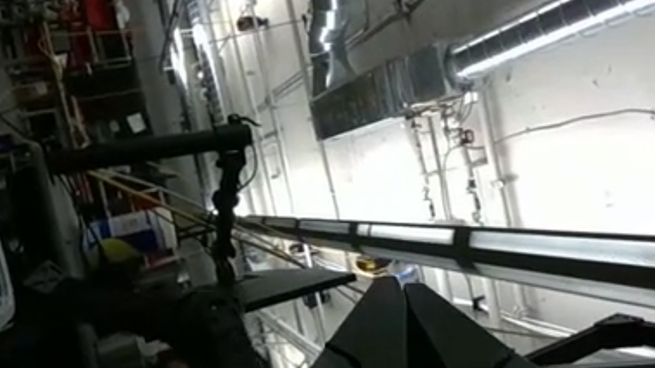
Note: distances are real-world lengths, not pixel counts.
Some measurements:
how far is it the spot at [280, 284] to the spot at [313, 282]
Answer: ~9.0 cm
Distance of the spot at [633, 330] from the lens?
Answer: ~86.4 cm
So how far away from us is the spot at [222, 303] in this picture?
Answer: ~65.2 cm
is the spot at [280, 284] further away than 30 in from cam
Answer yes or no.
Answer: yes
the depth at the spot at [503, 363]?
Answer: ~6.9 cm
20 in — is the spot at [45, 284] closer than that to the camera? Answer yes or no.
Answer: no
